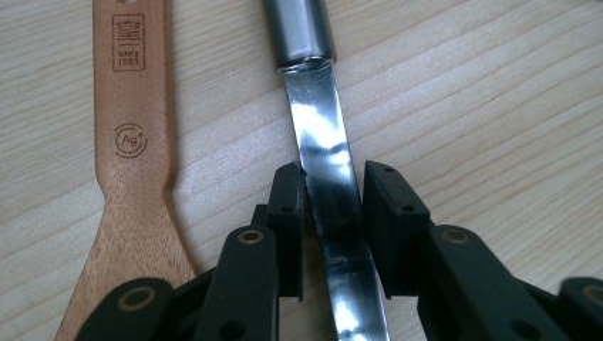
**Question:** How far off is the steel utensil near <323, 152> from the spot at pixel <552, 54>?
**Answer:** Close to 10.7cm.

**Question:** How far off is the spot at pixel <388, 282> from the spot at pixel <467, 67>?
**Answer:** Close to 9.1cm.

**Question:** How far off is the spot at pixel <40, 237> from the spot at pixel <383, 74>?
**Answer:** Close to 13.7cm.

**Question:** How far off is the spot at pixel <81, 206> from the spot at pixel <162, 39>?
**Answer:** Close to 6.5cm.

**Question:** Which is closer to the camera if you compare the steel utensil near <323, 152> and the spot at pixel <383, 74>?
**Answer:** It's the steel utensil near <323, 152>.

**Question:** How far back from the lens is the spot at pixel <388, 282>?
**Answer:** Maybe 7.8cm.

